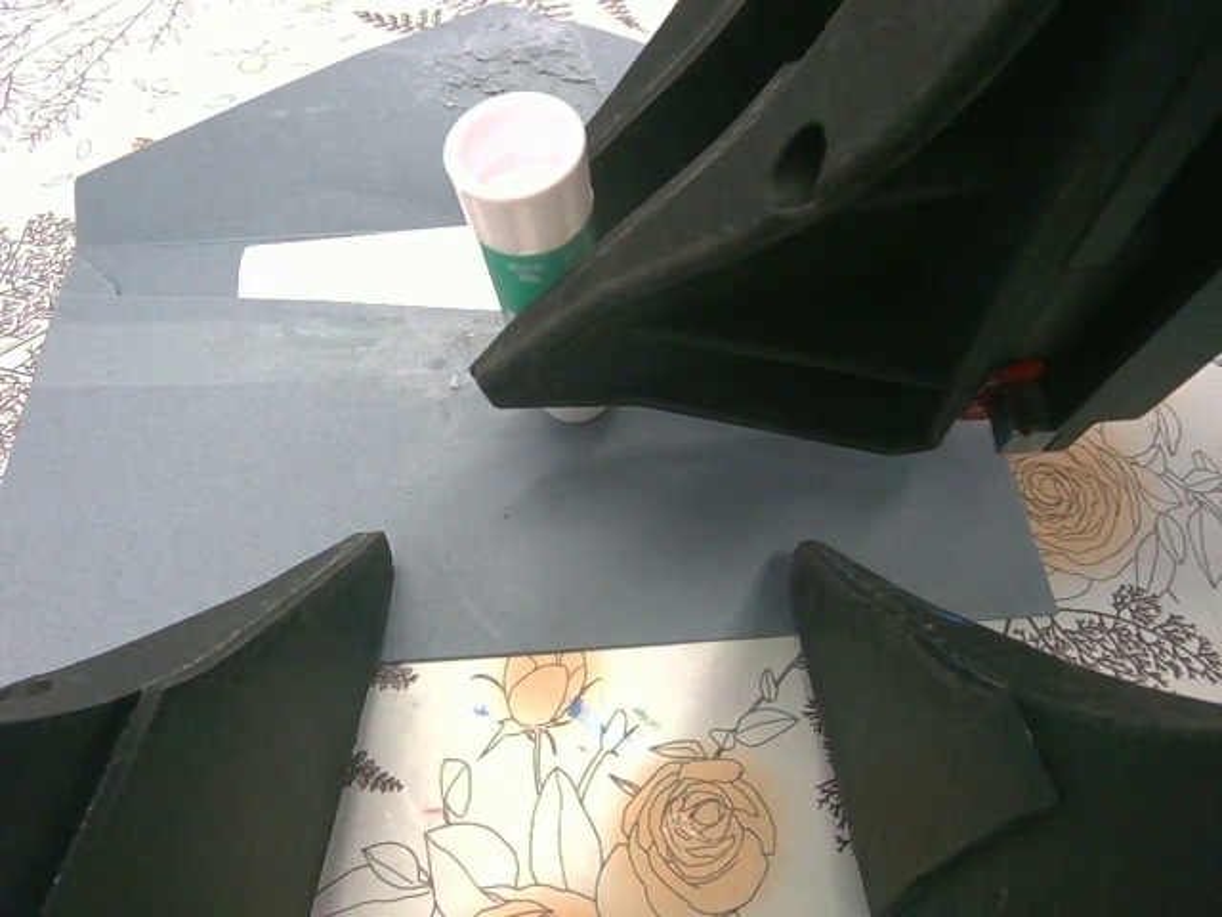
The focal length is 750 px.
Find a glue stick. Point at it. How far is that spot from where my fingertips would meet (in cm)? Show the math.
Where the fingertips would meet: pixel (589, 556), depth ≈ 14.9 cm
Glue stick: pixel (516, 151), depth ≈ 10.5 cm
Ahead = object depth - fingertip depth = 10.5 - 14.9 = -4.4 cm
Right of the fingertips ≈ -1.0 cm
Down from the fingertips ≈ -6.2 cm
Distance = √(ahead² + right² + down²) = √((-4.4)² + (-1.0)² + (-6.2)²) = 7.7 cm
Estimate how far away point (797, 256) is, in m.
0.10
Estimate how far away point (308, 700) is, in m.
0.11
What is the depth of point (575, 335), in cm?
11.6
